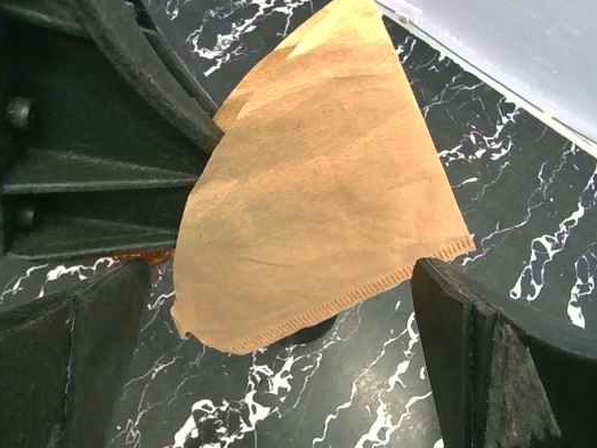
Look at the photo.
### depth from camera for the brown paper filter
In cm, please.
12.7 cm

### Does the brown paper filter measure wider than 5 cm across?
yes

